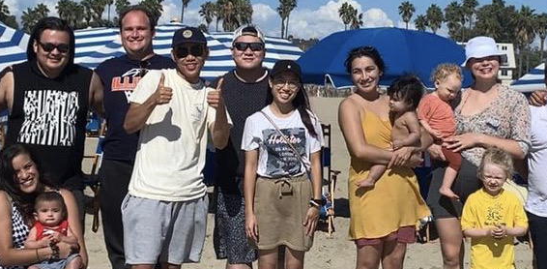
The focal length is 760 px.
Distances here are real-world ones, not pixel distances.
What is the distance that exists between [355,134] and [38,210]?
71.2 inches

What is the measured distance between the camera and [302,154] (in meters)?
4.39

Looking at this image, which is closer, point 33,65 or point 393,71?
point 33,65

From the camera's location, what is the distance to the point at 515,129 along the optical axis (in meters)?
4.46

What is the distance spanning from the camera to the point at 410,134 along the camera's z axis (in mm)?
4372

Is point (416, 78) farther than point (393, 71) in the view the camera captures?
No

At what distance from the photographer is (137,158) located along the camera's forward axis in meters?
4.31

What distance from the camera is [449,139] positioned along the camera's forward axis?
4.50 metres

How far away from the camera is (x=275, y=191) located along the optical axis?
438cm

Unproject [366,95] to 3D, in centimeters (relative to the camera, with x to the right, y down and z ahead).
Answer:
(55, -23, 442)

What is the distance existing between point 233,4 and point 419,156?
76702mm

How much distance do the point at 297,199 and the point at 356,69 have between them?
0.83 meters

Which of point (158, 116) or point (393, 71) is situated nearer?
point (158, 116)

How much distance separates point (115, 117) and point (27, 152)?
596mm

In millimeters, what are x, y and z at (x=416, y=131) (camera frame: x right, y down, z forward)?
(831, -20, 4366)

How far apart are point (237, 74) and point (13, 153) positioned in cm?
139

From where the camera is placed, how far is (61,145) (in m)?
4.38

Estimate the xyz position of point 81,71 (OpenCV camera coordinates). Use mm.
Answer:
(-1131, -377, 4527)

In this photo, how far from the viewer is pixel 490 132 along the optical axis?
450 centimetres

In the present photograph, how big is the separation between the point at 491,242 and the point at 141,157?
7.00ft

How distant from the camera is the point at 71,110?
4.42m
